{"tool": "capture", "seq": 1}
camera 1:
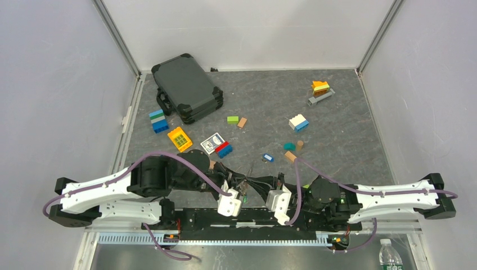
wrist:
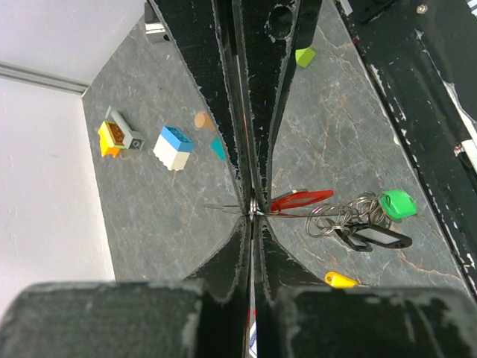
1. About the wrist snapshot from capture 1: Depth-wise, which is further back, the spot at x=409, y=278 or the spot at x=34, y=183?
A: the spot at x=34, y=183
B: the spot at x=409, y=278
A
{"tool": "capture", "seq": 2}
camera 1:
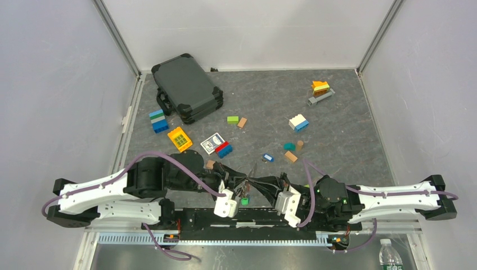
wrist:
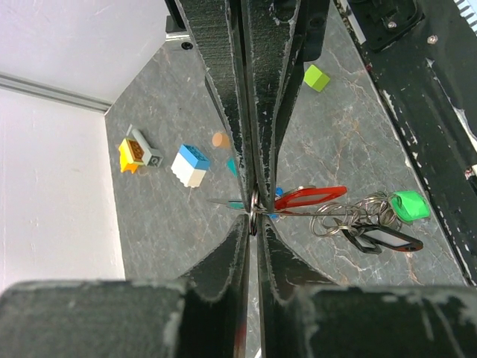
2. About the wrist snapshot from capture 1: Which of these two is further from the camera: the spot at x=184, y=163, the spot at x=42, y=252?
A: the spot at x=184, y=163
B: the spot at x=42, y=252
B
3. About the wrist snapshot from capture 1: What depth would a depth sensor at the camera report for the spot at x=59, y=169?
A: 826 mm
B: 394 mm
A
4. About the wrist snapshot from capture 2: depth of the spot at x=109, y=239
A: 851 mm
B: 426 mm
A
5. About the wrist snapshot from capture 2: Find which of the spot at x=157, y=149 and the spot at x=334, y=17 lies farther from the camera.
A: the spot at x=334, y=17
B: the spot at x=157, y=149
B
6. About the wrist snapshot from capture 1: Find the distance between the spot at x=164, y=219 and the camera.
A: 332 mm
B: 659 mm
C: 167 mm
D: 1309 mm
B
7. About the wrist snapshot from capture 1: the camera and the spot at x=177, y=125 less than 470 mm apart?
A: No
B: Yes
A
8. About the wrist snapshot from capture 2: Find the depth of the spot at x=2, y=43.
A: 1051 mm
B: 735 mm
B
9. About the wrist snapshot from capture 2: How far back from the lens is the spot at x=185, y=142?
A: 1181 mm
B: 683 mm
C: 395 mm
B
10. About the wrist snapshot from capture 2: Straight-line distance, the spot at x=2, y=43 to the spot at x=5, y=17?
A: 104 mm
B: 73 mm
B
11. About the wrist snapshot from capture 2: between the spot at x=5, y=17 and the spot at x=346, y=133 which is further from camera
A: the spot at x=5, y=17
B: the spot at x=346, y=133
A
